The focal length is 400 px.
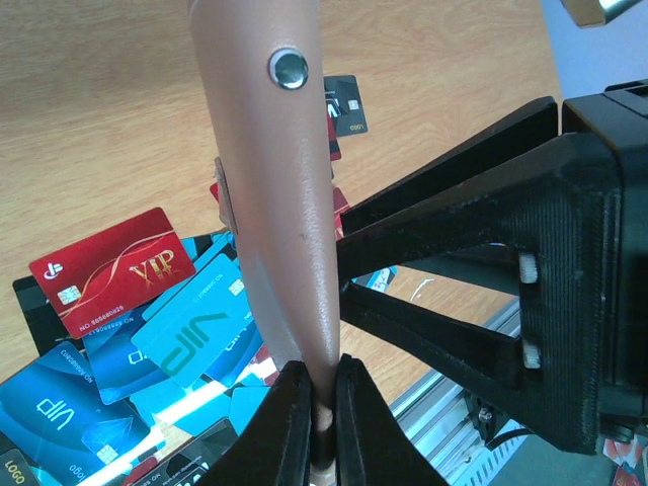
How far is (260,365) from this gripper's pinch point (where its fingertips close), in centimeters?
22.7

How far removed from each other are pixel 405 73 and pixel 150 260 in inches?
11.93

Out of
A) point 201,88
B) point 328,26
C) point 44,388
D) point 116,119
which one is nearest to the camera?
point 44,388

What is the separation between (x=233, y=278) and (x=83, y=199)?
0.111m

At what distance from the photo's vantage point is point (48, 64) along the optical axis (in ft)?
0.799

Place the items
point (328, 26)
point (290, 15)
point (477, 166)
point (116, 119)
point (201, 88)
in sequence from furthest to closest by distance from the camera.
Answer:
point (328, 26) > point (201, 88) > point (116, 119) > point (477, 166) > point (290, 15)

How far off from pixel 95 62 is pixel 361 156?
0.722ft

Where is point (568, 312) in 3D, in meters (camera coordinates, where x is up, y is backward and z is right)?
(-0.014, -0.076, 0.048)

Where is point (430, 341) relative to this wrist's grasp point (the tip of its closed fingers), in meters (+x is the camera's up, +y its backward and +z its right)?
(0.007, -0.009, 0.028)

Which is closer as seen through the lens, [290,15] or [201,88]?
[290,15]

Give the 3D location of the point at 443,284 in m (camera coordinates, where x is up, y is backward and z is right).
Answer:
(-0.047, -0.424, 0.132)

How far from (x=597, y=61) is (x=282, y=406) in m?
0.669

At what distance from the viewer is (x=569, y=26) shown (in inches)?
21.44

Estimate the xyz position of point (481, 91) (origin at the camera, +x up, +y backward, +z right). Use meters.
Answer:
(0.175, -0.464, 0.189)

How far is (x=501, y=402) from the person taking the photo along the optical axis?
94 mm

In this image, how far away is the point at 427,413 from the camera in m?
0.408

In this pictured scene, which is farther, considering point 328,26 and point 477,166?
point 328,26

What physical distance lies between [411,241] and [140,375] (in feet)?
0.787

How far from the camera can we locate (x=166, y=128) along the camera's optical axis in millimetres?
279

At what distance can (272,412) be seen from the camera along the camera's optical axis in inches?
2.62

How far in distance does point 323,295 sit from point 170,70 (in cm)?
26.6

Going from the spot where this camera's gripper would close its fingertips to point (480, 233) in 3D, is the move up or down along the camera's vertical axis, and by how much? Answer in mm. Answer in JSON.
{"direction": "up", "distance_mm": 35}

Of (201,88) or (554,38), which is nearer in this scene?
(201,88)

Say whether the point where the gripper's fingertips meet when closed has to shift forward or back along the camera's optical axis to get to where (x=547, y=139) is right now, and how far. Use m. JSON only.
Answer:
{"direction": "forward", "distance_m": 0.021}

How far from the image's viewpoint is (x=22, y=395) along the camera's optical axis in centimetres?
23.2

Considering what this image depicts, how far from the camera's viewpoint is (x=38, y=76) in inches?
9.48

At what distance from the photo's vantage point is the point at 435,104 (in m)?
0.423
